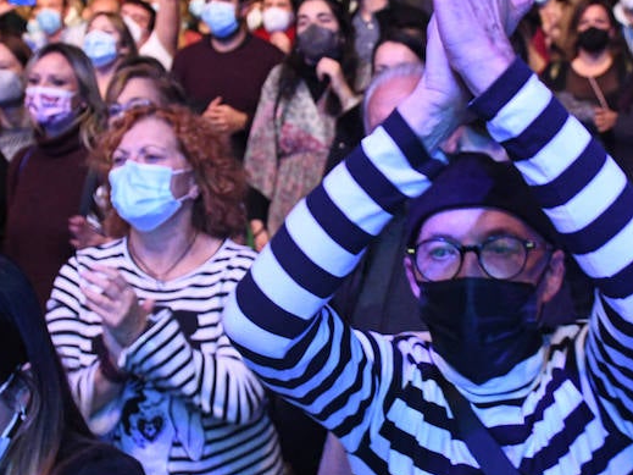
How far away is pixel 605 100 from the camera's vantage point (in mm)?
5425

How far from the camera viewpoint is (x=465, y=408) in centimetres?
181

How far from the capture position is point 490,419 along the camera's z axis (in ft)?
5.96

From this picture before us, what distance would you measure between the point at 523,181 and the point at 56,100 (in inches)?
109

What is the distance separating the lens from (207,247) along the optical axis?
3.10 metres

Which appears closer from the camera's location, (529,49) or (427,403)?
(427,403)

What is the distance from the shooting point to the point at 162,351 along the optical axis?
243 cm

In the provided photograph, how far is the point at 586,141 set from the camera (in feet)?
5.12

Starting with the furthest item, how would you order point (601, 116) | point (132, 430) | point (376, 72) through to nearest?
1. point (601, 116)
2. point (376, 72)
3. point (132, 430)

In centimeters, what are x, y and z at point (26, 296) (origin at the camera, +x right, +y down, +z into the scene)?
(-46, 9, 196)

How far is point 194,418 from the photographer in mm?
2810

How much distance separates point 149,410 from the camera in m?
2.82

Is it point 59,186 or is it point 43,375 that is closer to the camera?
point 43,375

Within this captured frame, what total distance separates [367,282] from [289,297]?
0.96 meters

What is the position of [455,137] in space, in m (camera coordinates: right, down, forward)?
(0.21, -0.15, 1.87)

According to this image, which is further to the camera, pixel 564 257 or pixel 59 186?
pixel 59 186

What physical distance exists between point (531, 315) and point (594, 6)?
426cm

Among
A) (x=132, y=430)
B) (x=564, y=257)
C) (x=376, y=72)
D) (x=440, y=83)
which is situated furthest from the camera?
(x=376, y=72)

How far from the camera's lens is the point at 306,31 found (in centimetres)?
544

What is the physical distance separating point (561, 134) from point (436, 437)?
21.0 inches

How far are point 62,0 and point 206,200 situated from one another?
5047 mm

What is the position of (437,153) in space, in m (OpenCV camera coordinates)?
(0.16, -0.11, 1.59)

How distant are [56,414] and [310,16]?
153 inches
